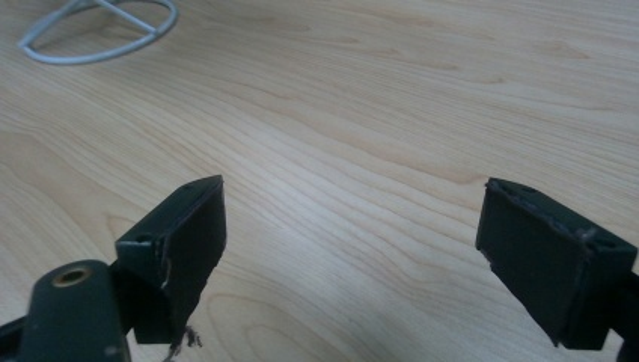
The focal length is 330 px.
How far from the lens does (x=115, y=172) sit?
18.9 centimetres

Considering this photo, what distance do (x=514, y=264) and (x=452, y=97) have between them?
0.164 metres

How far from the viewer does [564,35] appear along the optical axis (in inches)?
10.59

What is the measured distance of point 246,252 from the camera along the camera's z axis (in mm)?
152

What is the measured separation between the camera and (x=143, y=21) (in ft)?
1.057

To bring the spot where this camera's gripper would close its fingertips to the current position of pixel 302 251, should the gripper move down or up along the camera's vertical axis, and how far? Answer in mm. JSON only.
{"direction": "down", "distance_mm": 26}

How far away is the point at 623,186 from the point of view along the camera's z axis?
16.6 cm

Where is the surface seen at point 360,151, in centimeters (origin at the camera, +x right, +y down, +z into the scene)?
(2.5, -1.7, 19.1)

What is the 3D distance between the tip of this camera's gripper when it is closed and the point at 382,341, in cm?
5.8

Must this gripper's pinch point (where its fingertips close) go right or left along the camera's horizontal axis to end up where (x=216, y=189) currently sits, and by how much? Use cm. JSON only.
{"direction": "left", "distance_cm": 3.7}

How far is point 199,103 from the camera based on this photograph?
22.9 cm

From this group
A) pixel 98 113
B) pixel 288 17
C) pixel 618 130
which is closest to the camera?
pixel 618 130

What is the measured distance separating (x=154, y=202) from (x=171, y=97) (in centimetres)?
9.7

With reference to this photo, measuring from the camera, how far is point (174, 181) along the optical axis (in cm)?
18.2

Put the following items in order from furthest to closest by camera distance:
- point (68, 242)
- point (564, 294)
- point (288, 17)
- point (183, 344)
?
point (288, 17)
point (68, 242)
point (183, 344)
point (564, 294)

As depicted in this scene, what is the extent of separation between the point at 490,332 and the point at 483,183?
7.7 cm

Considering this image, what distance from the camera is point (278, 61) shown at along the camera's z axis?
26.2 centimetres

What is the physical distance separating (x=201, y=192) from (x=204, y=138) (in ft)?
0.431

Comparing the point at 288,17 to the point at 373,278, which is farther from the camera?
the point at 288,17

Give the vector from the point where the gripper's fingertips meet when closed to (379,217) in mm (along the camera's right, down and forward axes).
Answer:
(21, 12, 48)

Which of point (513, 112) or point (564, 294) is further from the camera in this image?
point (513, 112)

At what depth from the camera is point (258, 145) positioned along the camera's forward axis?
198mm

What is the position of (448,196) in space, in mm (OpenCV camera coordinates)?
(66, 8, 167)

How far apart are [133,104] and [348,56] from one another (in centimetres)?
16.5

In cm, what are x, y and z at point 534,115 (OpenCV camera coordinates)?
(13.6, -4.1, 20.6)

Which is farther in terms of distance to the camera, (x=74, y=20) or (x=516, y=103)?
(x=74, y=20)

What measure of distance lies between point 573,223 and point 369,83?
18.6 centimetres
